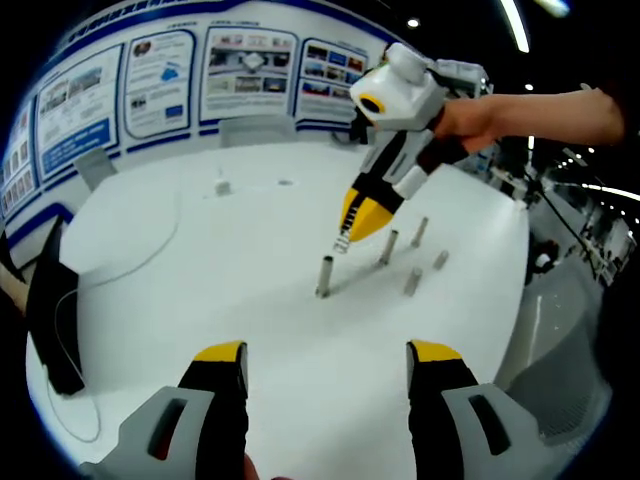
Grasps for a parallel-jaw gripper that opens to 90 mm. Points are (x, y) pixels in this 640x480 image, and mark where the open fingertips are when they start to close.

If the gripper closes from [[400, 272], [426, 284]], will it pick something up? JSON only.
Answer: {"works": true}

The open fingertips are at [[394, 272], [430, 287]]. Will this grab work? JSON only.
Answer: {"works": true}

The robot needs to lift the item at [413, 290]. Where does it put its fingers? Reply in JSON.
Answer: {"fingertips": [[403, 277], [422, 285]]}

